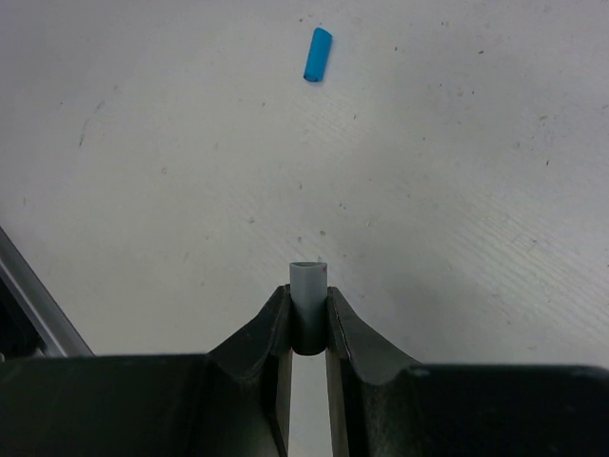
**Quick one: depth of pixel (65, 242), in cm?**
30.8 cm

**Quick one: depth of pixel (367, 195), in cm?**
22.2 cm

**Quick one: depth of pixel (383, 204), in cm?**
21.8 cm

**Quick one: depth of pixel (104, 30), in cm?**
31.6 cm

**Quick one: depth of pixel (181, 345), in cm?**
25.8 cm

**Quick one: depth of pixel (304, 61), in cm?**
24.6 cm

